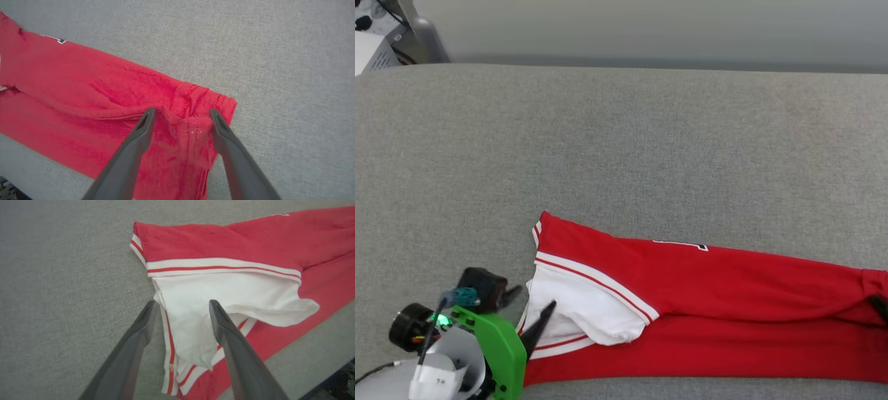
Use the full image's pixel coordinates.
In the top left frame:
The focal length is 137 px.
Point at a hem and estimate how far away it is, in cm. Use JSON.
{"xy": [194, 94], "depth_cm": 13.2}
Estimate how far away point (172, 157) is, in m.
0.128
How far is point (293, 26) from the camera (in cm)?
16.4
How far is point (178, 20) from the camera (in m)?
0.185
